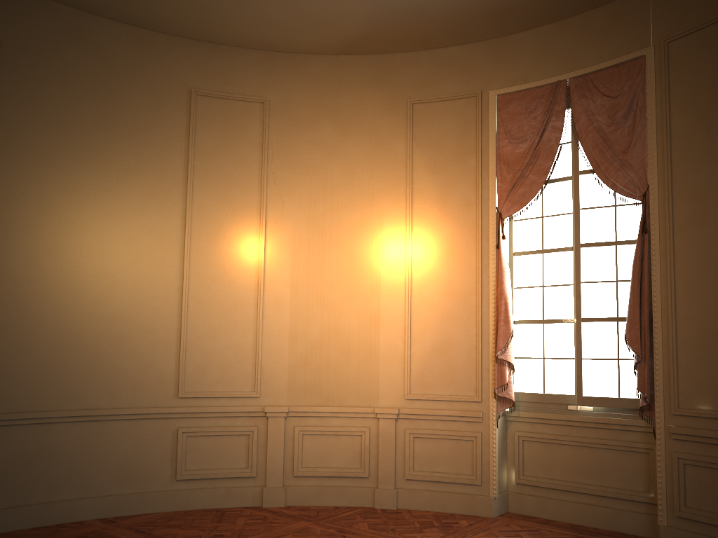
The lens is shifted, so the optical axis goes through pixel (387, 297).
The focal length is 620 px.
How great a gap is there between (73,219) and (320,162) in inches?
86.6

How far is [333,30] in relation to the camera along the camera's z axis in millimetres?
5580

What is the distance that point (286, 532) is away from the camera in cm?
478

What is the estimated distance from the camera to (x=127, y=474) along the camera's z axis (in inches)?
207

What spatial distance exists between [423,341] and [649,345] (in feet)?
6.25

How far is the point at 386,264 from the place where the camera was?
5793mm

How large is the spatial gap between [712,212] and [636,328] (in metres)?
0.97

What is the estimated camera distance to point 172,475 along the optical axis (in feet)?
17.7

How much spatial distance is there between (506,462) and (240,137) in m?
3.87

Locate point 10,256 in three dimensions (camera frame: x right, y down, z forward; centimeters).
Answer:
(-293, -32, 483)

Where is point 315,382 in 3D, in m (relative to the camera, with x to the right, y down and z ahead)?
(-0.66, 0.78, 5.74)

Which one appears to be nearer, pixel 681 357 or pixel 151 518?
pixel 681 357

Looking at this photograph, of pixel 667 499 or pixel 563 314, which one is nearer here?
pixel 667 499

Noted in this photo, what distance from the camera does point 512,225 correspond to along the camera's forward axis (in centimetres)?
569

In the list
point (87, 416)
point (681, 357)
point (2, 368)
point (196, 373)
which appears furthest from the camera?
point (196, 373)

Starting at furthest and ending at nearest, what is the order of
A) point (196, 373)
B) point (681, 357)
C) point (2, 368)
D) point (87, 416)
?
point (196, 373), point (87, 416), point (2, 368), point (681, 357)

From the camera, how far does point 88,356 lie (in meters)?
5.16

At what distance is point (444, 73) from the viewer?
583cm

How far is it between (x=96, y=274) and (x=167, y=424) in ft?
4.66

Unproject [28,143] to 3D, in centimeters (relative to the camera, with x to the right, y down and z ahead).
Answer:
(-287, -123, 497)

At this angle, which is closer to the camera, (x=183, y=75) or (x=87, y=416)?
(x=87, y=416)

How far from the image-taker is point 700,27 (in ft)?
14.7

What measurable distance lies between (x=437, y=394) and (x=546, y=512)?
1346 millimetres
